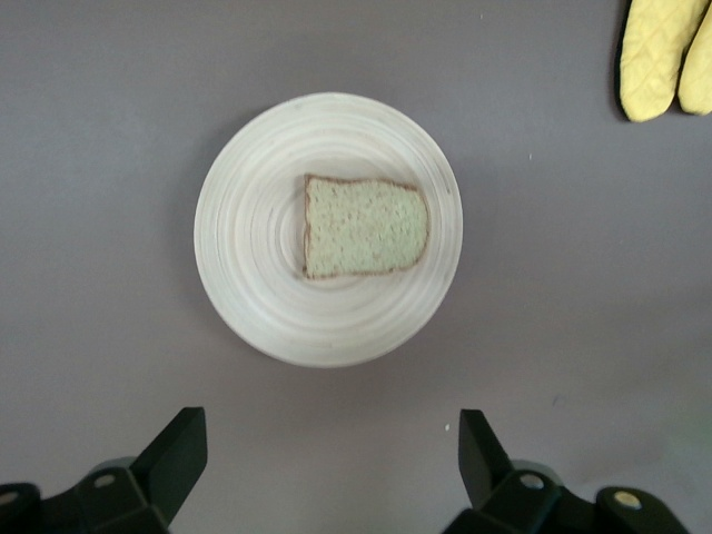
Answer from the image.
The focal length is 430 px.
The span of the bread seen at <367, 225> from edge to edge is 0.140 meters.
Side to side, the width of the plate is about 0.298 meters.
Judging by eye, the bread seen at <367, 225> is 0.490 meters from the camera.
